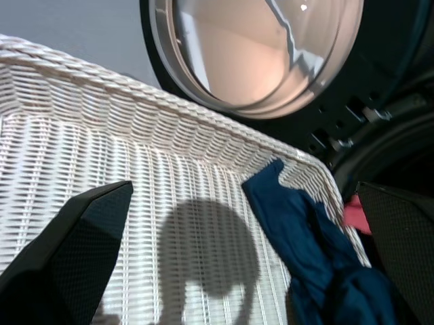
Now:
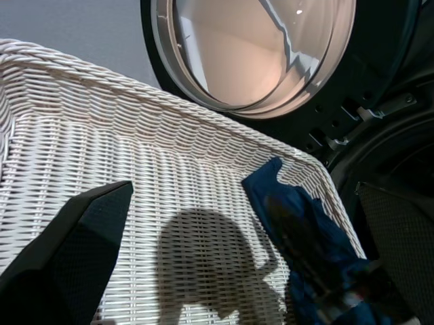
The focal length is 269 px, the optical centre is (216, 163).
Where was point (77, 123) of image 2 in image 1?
[69, 123]
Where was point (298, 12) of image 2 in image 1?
[302, 8]
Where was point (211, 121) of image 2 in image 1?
[211, 121]
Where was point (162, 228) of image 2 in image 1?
[157, 233]
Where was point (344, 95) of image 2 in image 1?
[349, 95]
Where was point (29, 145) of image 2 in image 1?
[17, 146]
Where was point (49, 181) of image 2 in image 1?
[38, 184]
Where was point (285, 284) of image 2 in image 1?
[285, 291]
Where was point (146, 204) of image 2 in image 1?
[141, 208]
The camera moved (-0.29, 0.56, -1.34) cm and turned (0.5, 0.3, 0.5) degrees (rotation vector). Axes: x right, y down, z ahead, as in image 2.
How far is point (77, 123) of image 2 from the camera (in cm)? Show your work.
Match in image 1: (69, 123)
Lens distortion: small
Without the rotation = (69, 123) rotated by (-0.5, -0.3, -0.5) degrees = (67, 127)
Shift in x = 67 - 77 = -10 px
Pixels from centre = 67 - 216 = -149 px
Depth = (focal length * move right - pixels from centre * move ahead) / shift = (269 * (-0.29) - (-149) * (-1.34)) / (-10) = (-78.01 - 199.66) / (-10) = -277.67 / (-10) = 27.8 cm
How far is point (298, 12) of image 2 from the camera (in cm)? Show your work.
Match in image 1: (302, 8)
Lens distortion: small
Without the rotation = (302, 8) rotated by (-0.5, -0.3, -0.5) degrees = (299, 11)
Shift in x = 299 - 298 = 1 px, too small to triangulate
Depth by eye ≈ 31.4 cm
